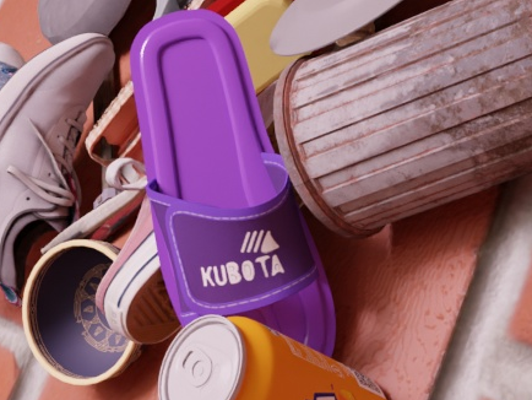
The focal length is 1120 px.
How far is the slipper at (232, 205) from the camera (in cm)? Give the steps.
Edges: (202, 10), (329, 356)
Real size parallel to the image plane ≈ 24.7 cm
Size in the image = √((329 - 202)² + (356 - 10)²) = 369 px
Distance = focal length · real size / size in the image = 1120 · 24.7 / 369 = 75.0 cm
